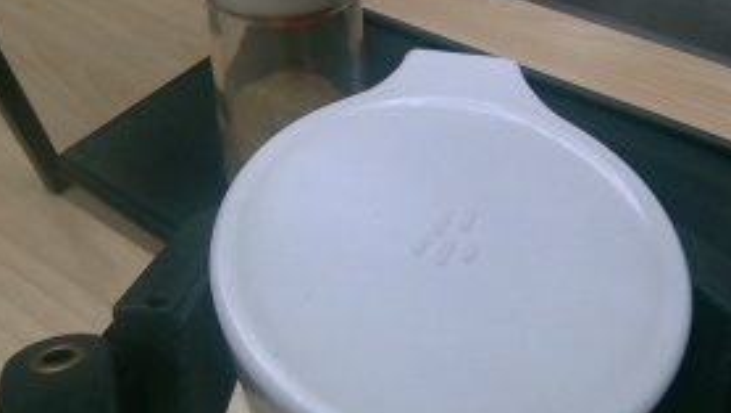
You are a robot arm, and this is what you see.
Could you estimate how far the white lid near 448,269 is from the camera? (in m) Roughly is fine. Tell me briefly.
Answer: 0.07m, roughly.
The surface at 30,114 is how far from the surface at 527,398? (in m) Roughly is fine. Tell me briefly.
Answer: About 0.28m apart.
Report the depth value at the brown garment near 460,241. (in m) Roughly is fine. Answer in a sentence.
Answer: I can't answer that: there isn't a brown garment in the photo.
